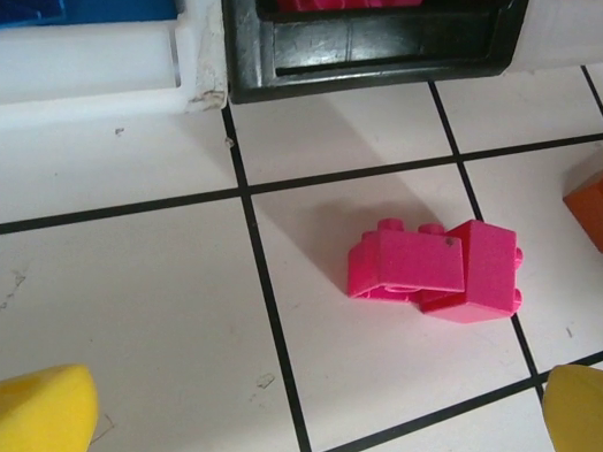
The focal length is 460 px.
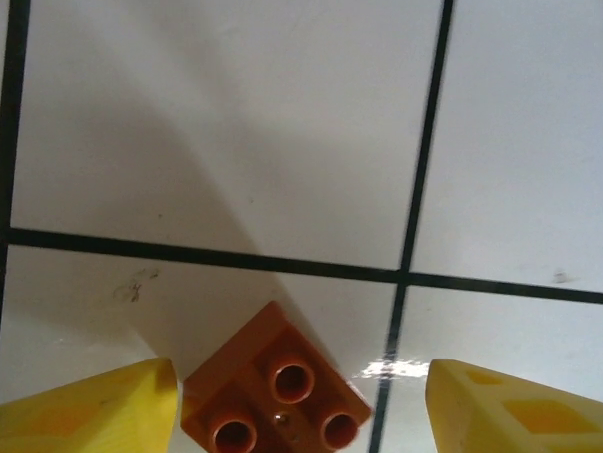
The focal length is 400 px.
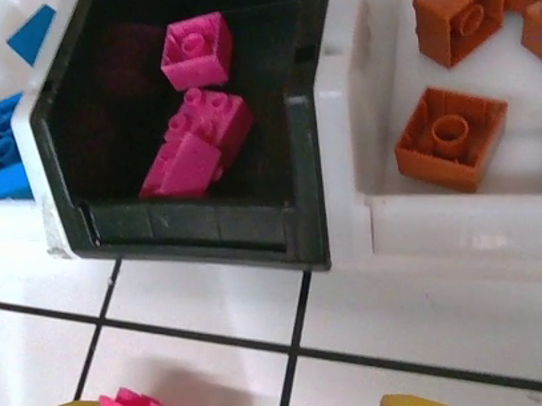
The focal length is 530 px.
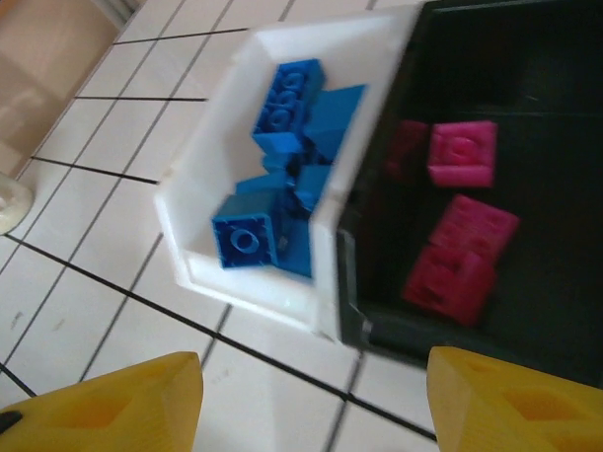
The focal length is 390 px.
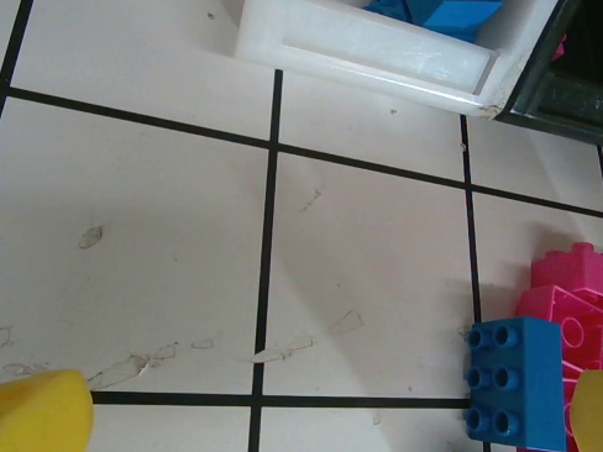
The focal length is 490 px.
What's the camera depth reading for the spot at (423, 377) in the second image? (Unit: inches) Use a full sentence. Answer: From the lens, the spot at (423, 377) in the second image is about 4.5 inches away.
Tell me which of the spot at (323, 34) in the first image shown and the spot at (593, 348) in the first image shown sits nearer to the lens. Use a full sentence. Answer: Comparing how far the spot at (323, 34) in the first image shown and the spot at (593, 348) in the first image shown are from the camera, the nearer is the spot at (323, 34) in the first image shown.
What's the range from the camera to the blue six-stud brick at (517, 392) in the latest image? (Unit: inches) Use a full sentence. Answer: The image puts the blue six-stud brick at (517, 392) in the latest image at a depth of 7.1 inches.
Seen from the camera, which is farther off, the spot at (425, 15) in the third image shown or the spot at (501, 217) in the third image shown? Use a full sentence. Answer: Comparing how far the spot at (425, 15) in the third image shown and the spot at (501, 217) in the third image shown are from the camera, the farther is the spot at (425, 15) in the third image shown.
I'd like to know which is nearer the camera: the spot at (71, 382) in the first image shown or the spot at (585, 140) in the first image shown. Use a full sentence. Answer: Checking the spot at (71, 382) in the first image shown against the spot at (585, 140) in the first image shown, the one with less depth is the spot at (71, 382) in the first image shown.
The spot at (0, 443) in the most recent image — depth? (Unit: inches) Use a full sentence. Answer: The spot at (0, 443) in the most recent image has a depth from the camera of 2.9 inches.
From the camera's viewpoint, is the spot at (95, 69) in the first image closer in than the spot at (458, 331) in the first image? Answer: Yes.
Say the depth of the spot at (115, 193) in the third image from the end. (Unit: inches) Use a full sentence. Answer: The distance between the lens and the spot at (115, 193) in the third image from the end is 9.8 inches.
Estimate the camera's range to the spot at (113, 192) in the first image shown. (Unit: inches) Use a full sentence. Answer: The image puts the spot at (113, 192) in the first image shown at a depth of 6.5 inches.
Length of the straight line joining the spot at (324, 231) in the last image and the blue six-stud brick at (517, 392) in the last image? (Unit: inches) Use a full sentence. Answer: The spot at (324, 231) in the last image and the blue six-stud brick at (517, 392) in the last image are 3.8 inches apart.
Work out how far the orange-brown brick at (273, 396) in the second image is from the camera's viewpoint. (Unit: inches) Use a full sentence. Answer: The camera sees the orange-brown brick at (273, 396) in the second image at a depth of 3.1 inches.
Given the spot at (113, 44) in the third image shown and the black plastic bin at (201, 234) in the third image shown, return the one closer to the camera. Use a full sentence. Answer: Measured from the camera, the closer of the spot at (113, 44) in the third image shown and the black plastic bin at (201, 234) in the third image shown is the black plastic bin at (201, 234) in the third image shown.
